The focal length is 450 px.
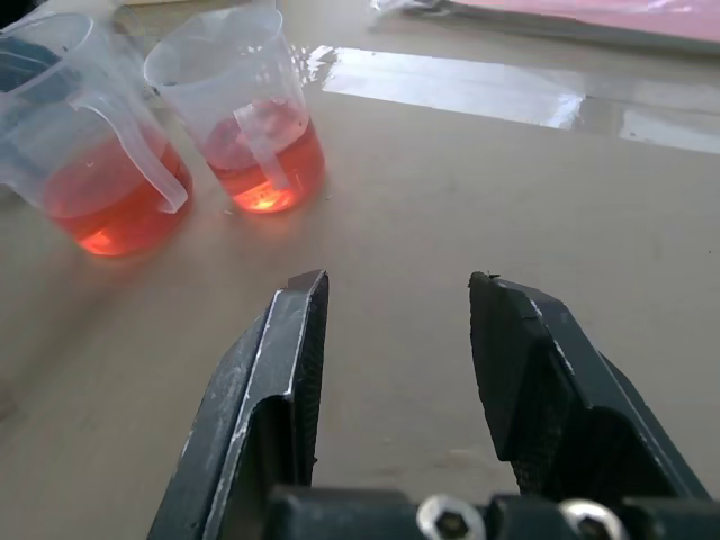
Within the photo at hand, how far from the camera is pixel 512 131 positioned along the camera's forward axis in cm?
23.9

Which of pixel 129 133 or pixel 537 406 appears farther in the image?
pixel 129 133

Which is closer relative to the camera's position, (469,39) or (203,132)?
(203,132)

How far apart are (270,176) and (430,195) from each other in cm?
8.3

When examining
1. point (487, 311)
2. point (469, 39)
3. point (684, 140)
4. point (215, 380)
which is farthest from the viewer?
point (469, 39)

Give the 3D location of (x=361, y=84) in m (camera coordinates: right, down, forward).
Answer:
(0.004, -0.129, 0.306)

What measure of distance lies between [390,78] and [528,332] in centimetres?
27.1

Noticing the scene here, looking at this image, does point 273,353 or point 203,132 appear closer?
point 273,353

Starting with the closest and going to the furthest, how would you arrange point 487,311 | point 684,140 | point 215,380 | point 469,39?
1. point 215,380
2. point 487,311
3. point 684,140
4. point 469,39

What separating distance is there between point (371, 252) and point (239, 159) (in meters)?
0.08

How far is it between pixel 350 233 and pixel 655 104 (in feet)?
0.56

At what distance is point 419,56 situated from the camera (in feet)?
1.00

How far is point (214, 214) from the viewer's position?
0.869 feet

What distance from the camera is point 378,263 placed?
0.682ft

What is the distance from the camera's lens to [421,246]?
0.21m

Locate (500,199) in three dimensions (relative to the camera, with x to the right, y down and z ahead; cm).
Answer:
(6.8, -3.4, 21.2)

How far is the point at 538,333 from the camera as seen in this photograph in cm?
6.9

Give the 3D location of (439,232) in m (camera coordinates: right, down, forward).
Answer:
(0.039, -0.018, 0.209)

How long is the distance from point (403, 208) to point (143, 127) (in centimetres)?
14.2

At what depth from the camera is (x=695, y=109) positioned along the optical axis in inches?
8.50

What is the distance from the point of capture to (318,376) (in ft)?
0.25

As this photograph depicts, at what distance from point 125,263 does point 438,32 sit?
26.2 centimetres

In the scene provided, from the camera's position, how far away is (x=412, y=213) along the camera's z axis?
8.75 inches
